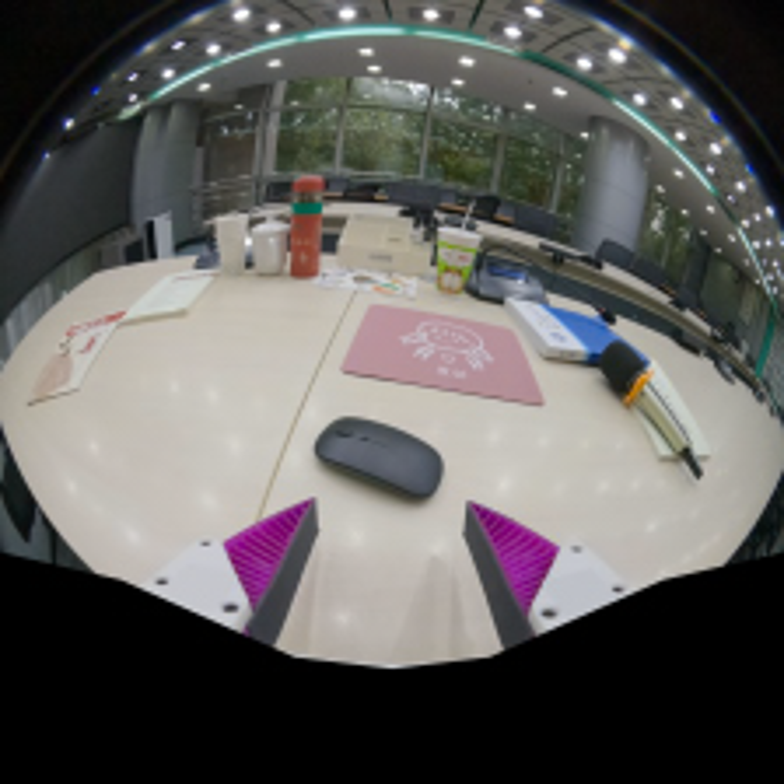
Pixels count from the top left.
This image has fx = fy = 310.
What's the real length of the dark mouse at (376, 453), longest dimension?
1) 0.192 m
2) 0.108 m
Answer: 2) 0.108 m
